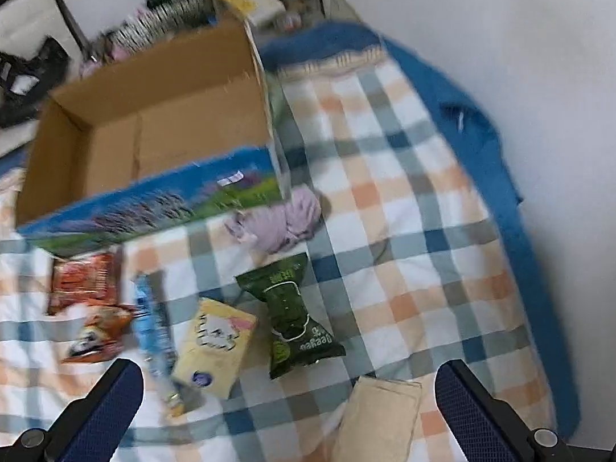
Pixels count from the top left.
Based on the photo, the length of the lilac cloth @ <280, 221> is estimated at 106 millimetres.
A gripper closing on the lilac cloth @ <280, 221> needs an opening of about 58 millimetres.
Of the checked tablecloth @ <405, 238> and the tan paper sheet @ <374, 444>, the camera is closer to the tan paper sheet.
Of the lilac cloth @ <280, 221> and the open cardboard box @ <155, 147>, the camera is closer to the lilac cloth.
